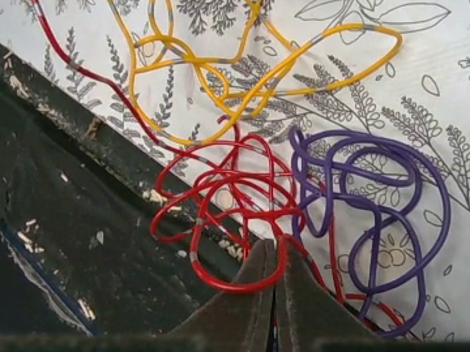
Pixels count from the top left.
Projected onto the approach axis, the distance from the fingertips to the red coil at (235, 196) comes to 3.3 cm.
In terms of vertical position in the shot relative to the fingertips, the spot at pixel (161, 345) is further down.
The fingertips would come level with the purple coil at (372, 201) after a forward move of 1.3 cm.
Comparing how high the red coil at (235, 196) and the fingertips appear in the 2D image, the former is higher.
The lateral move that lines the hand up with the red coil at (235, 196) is 1.5 cm to the left.
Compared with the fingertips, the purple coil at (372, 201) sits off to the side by 2.8 cm to the right.
